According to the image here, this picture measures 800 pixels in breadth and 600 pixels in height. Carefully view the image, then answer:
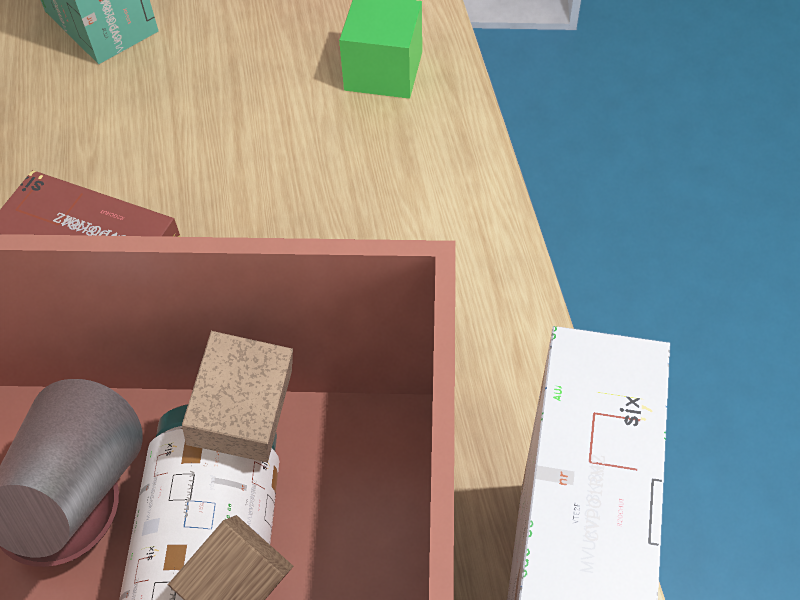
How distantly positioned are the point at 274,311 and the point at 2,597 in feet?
0.831

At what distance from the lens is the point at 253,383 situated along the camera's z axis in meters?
0.589

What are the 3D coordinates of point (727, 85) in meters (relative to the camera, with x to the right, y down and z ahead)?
(0.614, -0.402, 1.880)

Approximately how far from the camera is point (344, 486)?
677mm

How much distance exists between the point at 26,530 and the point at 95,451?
0.058 meters

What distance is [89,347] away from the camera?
67.5 cm

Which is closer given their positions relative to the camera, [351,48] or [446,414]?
[446,414]

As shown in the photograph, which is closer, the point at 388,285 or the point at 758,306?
the point at 388,285

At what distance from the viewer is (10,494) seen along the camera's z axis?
55.6cm

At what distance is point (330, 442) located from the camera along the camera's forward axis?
0.695m

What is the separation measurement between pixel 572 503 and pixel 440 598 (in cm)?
7.6

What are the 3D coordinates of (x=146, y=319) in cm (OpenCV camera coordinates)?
(-16.3, 1.3, 64.3)

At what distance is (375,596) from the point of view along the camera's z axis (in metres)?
0.635

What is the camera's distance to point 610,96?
1.872m

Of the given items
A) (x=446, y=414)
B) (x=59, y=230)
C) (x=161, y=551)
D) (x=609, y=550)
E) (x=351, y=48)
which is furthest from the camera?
(x=351, y=48)

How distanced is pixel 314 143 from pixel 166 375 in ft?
0.838

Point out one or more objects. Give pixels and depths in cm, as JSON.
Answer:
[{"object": "cup", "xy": [64, 464], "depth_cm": 57.3}, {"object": "box", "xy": [238, 396], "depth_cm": 58.4}]

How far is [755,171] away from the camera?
5.783 ft
